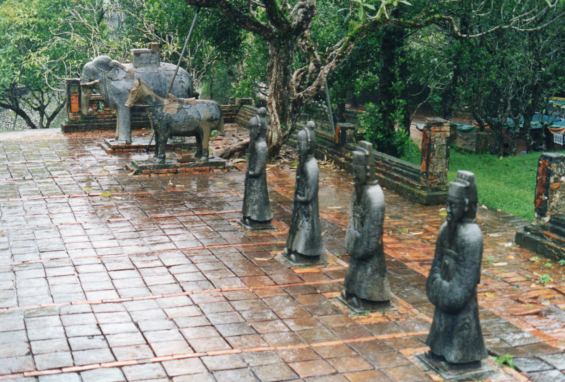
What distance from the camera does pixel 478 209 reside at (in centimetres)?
1087

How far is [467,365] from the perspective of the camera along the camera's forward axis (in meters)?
5.50

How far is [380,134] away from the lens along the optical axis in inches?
569

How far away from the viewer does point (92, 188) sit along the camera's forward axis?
1153cm

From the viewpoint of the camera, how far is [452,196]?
17.6 feet

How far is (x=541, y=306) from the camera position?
7.01m

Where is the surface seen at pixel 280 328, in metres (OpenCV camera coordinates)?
(-0.02, 1.34, 6.30)

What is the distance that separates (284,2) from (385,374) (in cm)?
1036

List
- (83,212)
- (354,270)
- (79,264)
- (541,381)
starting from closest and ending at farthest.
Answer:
(541,381) → (354,270) → (79,264) → (83,212)

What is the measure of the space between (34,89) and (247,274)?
1818cm

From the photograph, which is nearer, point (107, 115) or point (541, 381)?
point (541, 381)

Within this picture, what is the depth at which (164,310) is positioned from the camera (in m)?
6.66

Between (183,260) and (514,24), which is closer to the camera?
(183,260)

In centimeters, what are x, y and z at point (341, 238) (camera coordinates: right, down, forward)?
(84, 67, 917)

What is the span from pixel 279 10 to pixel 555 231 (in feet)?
23.0

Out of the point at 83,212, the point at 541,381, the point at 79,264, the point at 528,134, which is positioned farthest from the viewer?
the point at 528,134

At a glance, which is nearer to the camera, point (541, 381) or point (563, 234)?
point (541, 381)

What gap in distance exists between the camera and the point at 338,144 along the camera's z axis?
551 inches

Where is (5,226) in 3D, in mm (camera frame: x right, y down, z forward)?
(-4006, 518, 9297)

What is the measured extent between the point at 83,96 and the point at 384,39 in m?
7.38

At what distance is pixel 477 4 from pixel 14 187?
33.1 ft

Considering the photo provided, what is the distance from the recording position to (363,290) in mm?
6641

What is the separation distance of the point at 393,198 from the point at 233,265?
447cm
